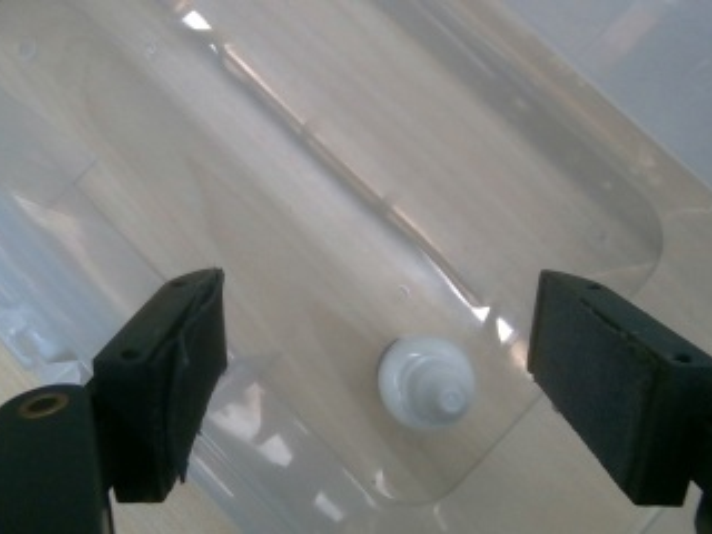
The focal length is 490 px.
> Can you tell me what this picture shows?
Two black gripper fingers reach over a clear plastic tray with a small white bottle-like object in one of its compartments, on a light wood-grain surface.
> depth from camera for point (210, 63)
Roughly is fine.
22 centimetres
